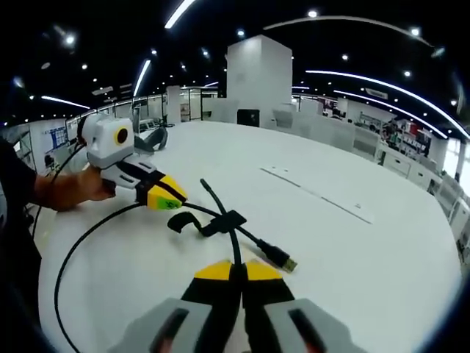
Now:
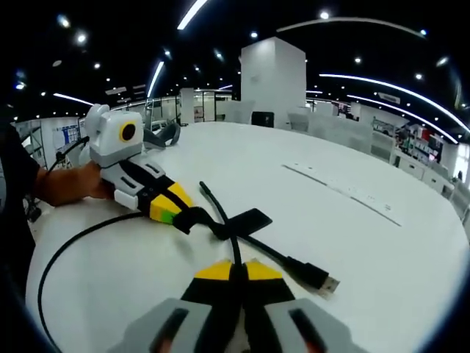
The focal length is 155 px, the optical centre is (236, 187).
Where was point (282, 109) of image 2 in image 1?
[267, 106]
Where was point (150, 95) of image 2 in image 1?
[137, 94]
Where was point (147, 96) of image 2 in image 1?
[134, 95]
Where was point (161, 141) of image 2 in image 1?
[149, 146]
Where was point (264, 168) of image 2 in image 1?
[244, 172]
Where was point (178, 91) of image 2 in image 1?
[164, 89]
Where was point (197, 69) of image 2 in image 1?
[183, 67]
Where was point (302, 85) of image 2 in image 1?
[288, 81]
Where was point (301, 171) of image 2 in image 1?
[277, 174]
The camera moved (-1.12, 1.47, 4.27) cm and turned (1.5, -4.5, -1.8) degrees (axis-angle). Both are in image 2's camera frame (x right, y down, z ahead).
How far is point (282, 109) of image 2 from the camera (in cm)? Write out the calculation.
Match in image 1: (267, 106)
Lens distortion: too large to triangulate
Depth by eye ≈ 247.3 cm
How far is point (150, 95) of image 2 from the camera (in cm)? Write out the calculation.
Match in image 1: (137, 94)
Lens distortion: too large to triangulate
Depth by eye ≈ 451.8 cm
